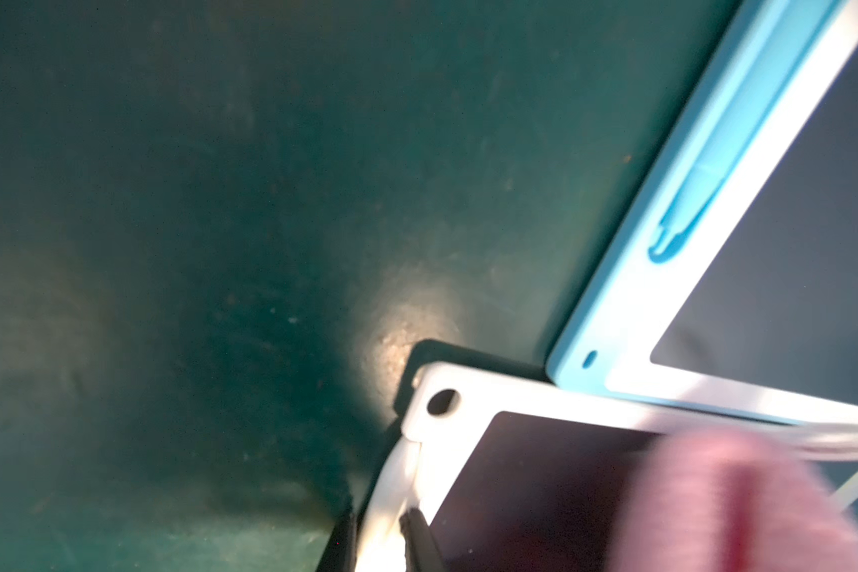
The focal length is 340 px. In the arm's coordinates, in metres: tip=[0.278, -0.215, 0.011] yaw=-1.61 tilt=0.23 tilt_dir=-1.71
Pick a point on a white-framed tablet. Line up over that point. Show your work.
White-framed tablet: at (635, 301)
Spot straight below the gripper: (383, 492)
Offset right in the picture ≈ 0.059 m
Offset up in the picture ≈ 0.052 m
Picture right, in the arm's axes = (cos(yaw), sin(yaw)) = (cos(-1.61), sin(-1.61)) = (-0.039, -0.999)
Picture up, in the arm's axes = (-sin(yaw), cos(yaw)) = (0.999, -0.039)
Move = offset right × picture right + offset up × picture up = 0.059 × (-0.039, -0.999) + 0.052 × (0.999, -0.039) = (0.050, -0.061) m
New position = tip + move = (0.278, -0.215) + (0.050, -0.061) = (0.328, -0.276) m
Length of the move = √(0.050² + (-0.061)²) = 0.079 m
Lined up to begin with (within 0.02 m)? 0.079 ≥ 0.02, so no
